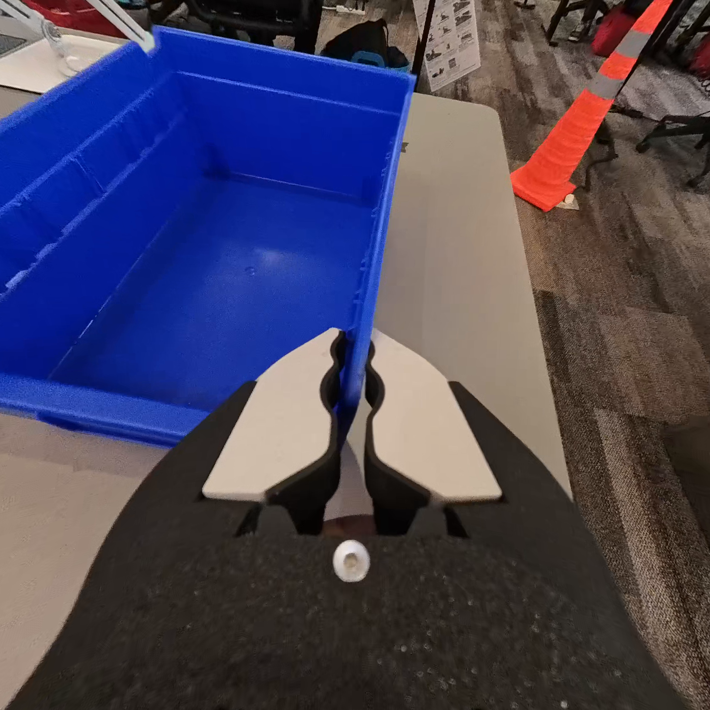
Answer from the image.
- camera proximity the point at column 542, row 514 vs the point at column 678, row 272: the point at column 542, row 514
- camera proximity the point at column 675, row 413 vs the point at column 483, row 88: the point at column 675, row 413
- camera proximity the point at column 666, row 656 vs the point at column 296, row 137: the point at column 296, row 137
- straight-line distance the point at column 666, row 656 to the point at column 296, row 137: 1.272 meters
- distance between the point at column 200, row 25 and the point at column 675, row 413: 3.582 meters
